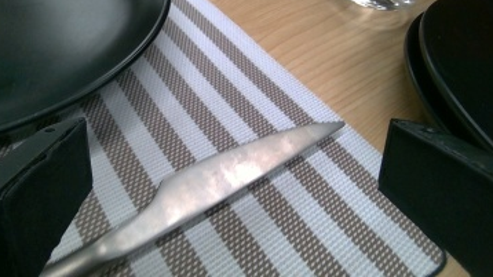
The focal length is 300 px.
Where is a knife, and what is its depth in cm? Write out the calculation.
Pixel: (192, 190)
Opposite edges: (176, 173), (200, 213)
Apparent span = √((200 - 176)² + (213 - 173)²) = 47 px
Physical span ≈ 2.0 cm
Distance from the camera = focal length × physical span / apparent span = 300 × 2.0 / 47 = 12.8 cm
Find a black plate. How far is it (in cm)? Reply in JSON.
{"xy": [40, 17], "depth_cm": 18.6}
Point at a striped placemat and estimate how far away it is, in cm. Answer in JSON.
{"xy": [204, 95], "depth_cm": 16.6}
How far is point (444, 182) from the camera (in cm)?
7.0
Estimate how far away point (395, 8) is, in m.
0.247
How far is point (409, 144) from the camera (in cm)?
7.9
